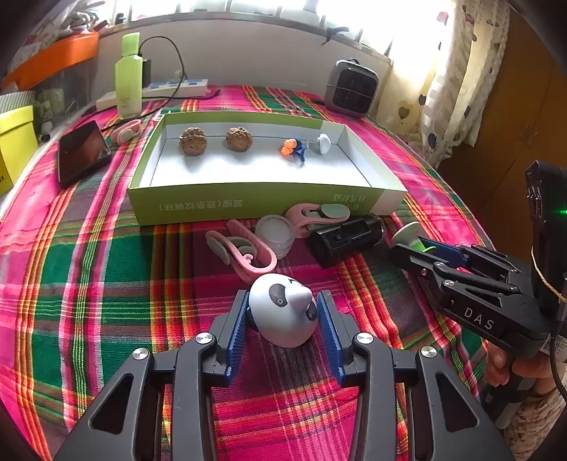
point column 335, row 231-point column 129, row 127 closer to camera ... Point column 335, row 231
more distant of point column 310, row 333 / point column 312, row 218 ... Point column 312, row 218
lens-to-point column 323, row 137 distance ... 9.5 in
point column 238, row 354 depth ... 3.2 in
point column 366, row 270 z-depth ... 6.4 in
